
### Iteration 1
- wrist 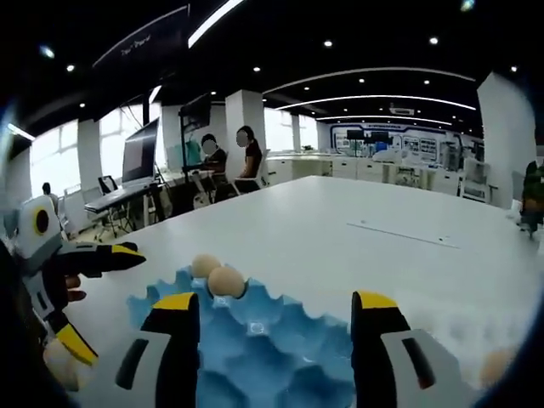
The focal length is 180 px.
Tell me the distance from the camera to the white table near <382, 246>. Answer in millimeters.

294

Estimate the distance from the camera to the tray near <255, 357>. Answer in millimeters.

106

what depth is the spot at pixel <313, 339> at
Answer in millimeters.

123


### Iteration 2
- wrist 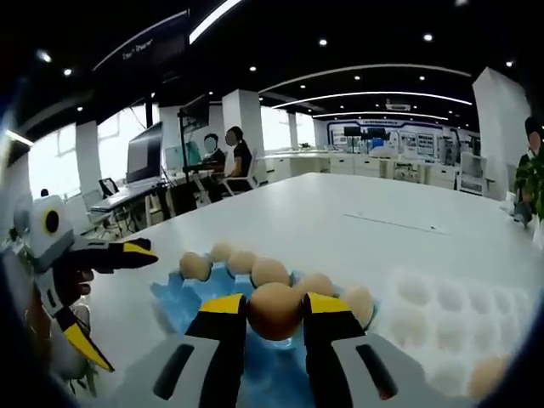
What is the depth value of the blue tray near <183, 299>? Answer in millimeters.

174

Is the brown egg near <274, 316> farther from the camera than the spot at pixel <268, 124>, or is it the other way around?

spot at pixel <268, 124>

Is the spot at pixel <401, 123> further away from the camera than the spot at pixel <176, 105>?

yes

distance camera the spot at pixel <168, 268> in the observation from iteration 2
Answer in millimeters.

274

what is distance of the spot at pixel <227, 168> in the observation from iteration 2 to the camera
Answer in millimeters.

2460


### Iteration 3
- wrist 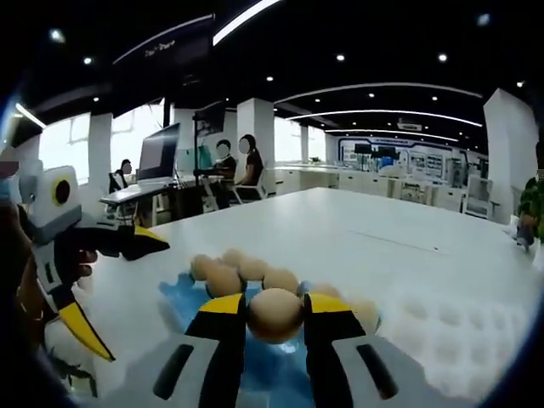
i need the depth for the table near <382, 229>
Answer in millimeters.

451

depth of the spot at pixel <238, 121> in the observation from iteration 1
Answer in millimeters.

4064


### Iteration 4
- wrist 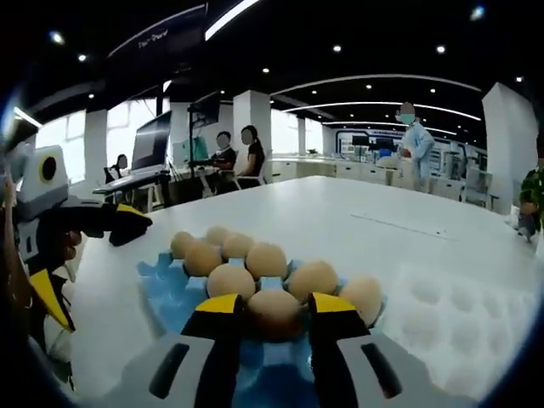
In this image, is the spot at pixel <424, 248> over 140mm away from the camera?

yes

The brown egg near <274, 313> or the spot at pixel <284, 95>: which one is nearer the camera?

brown egg near <274, 313>

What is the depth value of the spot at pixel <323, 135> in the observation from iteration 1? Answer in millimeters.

6178

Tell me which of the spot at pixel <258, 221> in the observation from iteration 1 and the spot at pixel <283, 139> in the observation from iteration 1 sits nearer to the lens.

spot at pixel <258, 221> in the observation from iteration 1

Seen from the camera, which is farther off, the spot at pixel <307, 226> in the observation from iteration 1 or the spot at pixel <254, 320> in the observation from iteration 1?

spot at pixel <307, 226> in the observation from iteration 1

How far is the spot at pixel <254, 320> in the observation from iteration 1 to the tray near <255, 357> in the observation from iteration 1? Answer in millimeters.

40

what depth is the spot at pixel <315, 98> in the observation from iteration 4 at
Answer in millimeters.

4835

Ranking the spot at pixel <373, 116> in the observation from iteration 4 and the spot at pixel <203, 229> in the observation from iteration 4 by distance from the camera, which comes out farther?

spot at pixel <373, 116> in the observation from iteration 4

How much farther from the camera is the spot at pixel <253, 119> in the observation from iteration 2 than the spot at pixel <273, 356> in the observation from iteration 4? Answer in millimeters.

4154

